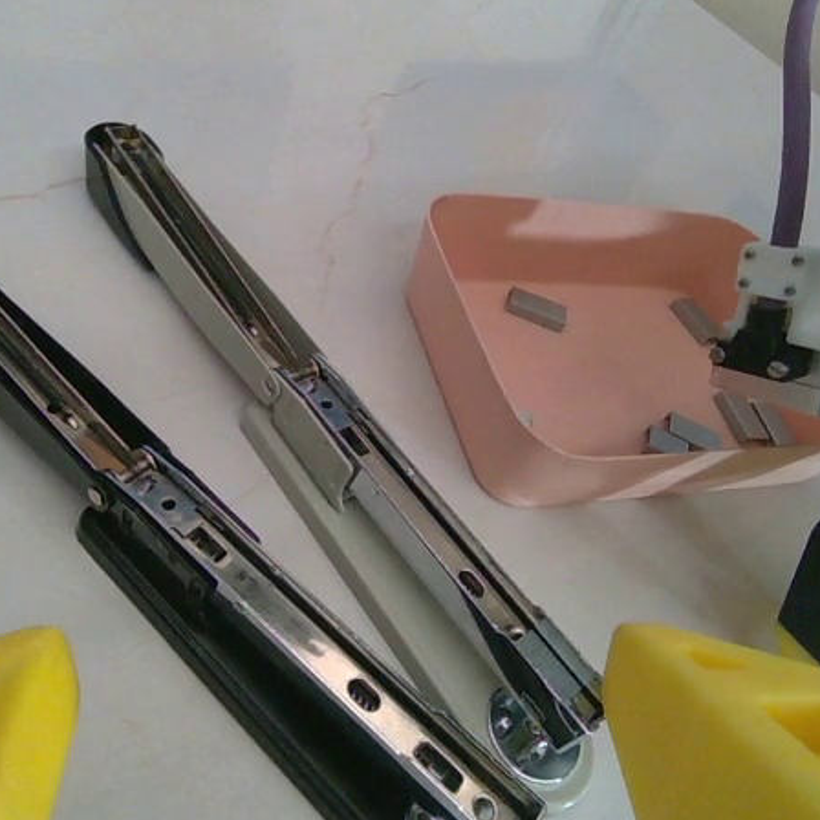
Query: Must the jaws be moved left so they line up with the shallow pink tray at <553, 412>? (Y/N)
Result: N
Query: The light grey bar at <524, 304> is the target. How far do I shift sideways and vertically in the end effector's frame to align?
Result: right: 0.084 m; down: 0.031 m
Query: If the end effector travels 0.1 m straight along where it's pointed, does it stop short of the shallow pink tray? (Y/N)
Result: Y
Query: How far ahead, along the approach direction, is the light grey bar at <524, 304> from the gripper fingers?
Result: around 0.237 m
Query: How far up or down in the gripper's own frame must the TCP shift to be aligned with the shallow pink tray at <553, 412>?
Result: down: 0.061 m
